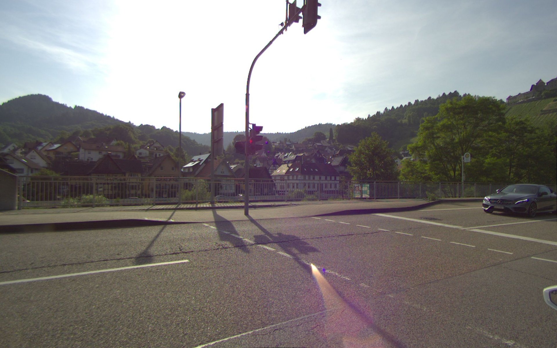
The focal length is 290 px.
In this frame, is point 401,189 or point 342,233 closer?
point 342,233

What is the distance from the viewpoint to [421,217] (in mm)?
10836

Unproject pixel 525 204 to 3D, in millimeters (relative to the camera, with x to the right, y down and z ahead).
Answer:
(10965, 1227, 12771)

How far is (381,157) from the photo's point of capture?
25.6 m

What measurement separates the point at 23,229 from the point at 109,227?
184 cm

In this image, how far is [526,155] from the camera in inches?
1428

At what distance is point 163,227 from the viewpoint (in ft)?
25.5

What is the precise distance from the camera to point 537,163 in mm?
34448

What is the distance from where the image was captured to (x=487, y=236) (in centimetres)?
748

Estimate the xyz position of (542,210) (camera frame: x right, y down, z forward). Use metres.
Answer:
(13.06, 1.68, 14.25)

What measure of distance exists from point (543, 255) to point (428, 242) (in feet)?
6.76

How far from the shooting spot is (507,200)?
13.2 meters

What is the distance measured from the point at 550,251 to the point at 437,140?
31162 millimetres

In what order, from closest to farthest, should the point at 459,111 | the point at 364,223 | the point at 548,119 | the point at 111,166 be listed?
1. the point at 364,223
2. the point at 459,111
3. the point at 548,119
4. the point at 111,166

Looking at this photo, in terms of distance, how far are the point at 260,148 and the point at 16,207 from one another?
29.6ft

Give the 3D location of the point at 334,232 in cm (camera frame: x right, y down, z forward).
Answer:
(141, 144, 753)

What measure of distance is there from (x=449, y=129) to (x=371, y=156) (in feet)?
33.8

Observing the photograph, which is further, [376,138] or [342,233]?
[376,138]

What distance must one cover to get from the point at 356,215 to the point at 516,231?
4862mm

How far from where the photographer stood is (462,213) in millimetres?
12590

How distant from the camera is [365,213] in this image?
38.8ft

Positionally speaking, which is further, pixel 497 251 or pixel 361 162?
pixel 361 162

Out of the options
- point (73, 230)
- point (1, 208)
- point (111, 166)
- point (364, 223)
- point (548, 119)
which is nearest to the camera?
point (73, 230)
